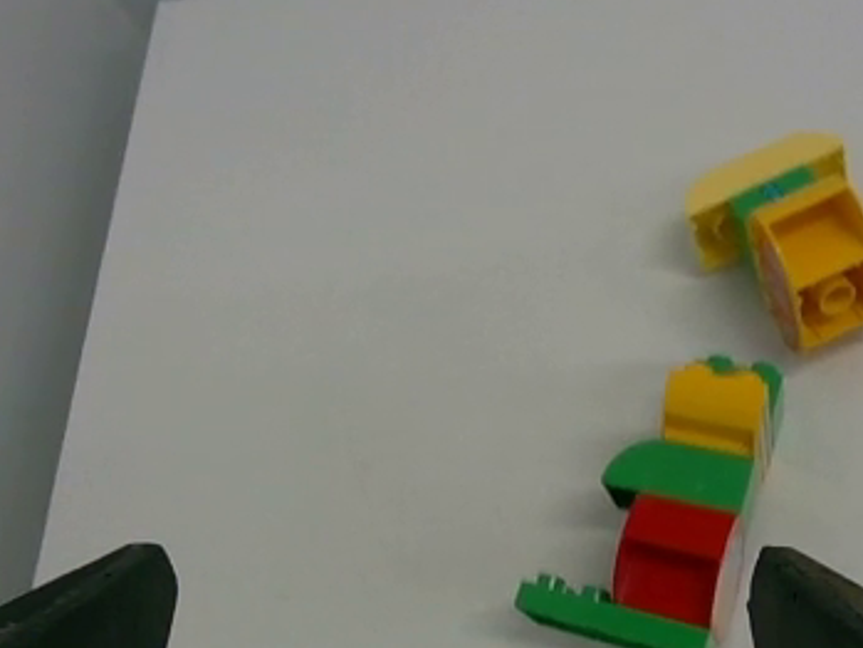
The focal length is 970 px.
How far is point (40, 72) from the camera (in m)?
0.549
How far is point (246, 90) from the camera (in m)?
0.509
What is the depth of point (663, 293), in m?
0.396
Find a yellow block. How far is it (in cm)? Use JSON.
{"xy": [715, 409], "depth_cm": 30.8}
